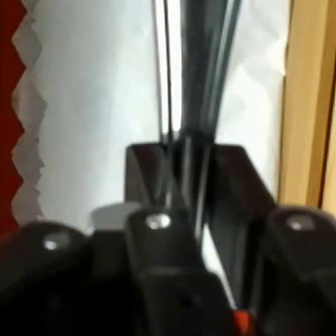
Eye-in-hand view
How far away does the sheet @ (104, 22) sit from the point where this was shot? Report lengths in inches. Roughly 12.9 in.
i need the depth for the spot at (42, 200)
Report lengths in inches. Estimated at 13.6 in.
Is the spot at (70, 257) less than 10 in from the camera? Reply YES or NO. YES
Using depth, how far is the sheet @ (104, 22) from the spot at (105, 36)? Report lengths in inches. Close to 0.3 in.
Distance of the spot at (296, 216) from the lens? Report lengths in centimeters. Its depth is about 13.7 cm.
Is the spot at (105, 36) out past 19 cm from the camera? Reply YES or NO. YES
